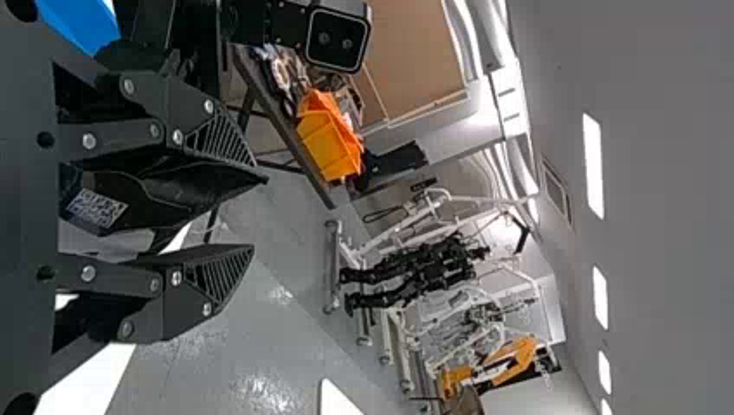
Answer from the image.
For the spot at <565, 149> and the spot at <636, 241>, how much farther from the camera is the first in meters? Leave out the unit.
0.83
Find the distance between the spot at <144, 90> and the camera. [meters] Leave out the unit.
0.12
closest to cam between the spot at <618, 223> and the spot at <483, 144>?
spot at <618, 223>
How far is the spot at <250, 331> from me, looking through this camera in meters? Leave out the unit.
2.04
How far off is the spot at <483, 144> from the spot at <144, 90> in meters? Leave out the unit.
5.39
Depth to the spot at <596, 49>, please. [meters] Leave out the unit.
3.05
